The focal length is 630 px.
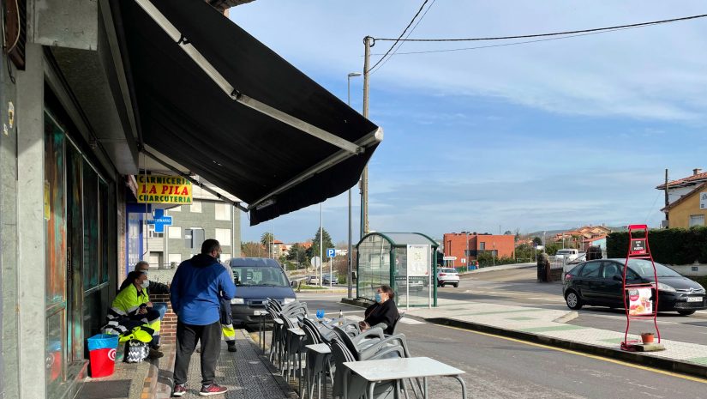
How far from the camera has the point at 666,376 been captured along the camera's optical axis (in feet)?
28.0

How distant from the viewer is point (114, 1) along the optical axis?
4.65 metres

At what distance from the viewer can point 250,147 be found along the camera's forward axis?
23.1 ft

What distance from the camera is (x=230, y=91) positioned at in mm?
5125

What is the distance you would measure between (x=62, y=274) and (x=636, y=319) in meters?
13.8

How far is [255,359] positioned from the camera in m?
9.98

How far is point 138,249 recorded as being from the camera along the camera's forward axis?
59.7ft

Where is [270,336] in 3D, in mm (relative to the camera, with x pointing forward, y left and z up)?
(13062, 1728, -2850)

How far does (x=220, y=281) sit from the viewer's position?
7121 mm

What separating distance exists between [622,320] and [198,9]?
14038mm

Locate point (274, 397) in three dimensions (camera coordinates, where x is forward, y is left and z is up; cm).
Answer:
(723, 91, -228)

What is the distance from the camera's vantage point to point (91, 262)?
27.7 feet

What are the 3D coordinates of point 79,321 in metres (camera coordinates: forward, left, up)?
(7.14, 3.12, -1.38)

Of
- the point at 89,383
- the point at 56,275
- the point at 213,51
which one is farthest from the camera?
the point at 89,383

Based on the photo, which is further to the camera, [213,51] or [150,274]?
[150,274]

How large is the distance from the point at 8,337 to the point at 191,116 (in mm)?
3352

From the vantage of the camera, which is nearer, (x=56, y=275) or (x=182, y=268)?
(x=56, y=275)

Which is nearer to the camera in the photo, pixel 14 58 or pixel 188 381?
pixel 14 58

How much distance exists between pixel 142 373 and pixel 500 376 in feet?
15.3

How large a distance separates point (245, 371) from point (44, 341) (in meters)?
4.94

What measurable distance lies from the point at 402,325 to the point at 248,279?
3.99 meters

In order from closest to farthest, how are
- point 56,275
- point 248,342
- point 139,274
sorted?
point 56,275 → point 139,274 → point 248,342

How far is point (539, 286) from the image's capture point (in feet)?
132
